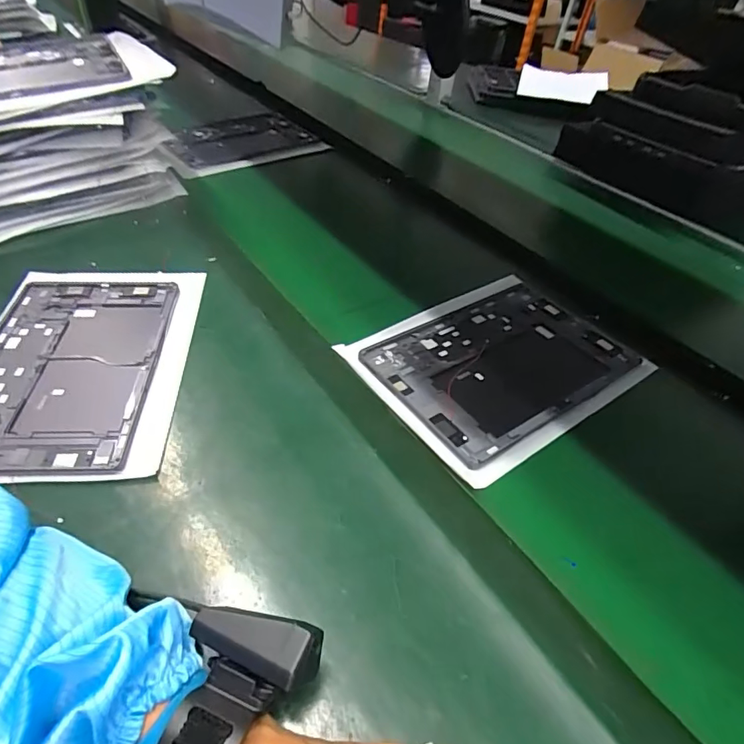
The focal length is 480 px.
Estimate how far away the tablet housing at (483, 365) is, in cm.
49.1
